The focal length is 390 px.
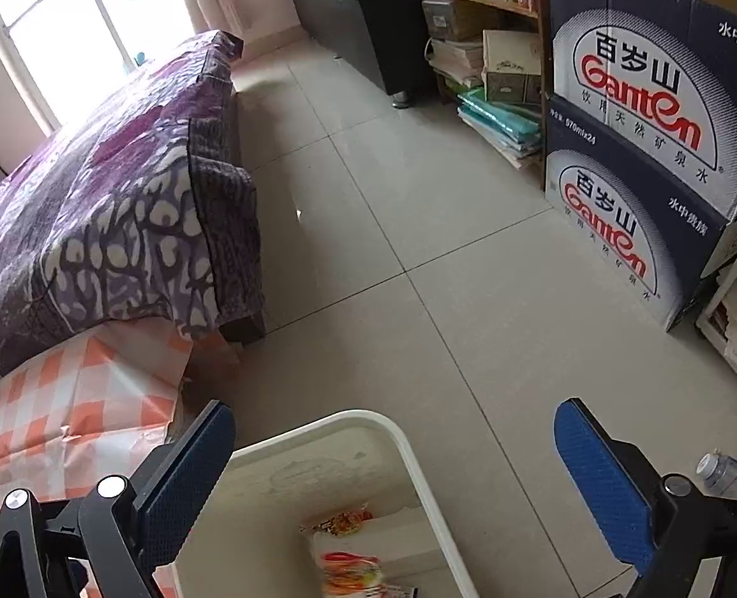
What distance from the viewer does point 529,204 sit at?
0.718m

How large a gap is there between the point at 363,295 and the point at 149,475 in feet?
2.051

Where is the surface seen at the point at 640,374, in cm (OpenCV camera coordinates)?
(39.9, 11.4, 47.2)

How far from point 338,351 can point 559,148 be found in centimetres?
50.9

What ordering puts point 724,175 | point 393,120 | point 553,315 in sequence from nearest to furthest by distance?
point 724,175 → point 553,315 → point 393,120

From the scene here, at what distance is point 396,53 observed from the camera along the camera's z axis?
896mm

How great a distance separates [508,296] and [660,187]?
30.4cm

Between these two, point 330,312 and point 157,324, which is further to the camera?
point 330,312

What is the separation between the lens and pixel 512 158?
2.323ft

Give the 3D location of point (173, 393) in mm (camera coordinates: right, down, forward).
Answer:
(-233, 111, 418)

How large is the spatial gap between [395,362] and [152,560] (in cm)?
55.1

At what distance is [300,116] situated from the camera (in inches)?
48.00

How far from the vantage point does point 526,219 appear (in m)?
0.698

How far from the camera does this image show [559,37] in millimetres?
436

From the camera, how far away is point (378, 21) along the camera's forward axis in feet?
2.665

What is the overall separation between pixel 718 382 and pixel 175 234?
0.806 metres

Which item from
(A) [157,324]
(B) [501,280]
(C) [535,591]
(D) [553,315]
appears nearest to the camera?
(C) [535,591]

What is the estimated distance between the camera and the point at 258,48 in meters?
1.911

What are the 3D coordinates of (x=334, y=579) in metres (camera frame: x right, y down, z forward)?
(-0.046, 0.320, 0.367)

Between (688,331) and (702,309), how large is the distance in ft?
0.142

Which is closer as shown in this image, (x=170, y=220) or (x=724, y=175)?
(x=724, y=175)

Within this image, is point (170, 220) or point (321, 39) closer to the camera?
point (170, 220)

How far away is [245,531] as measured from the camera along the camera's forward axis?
354 mm
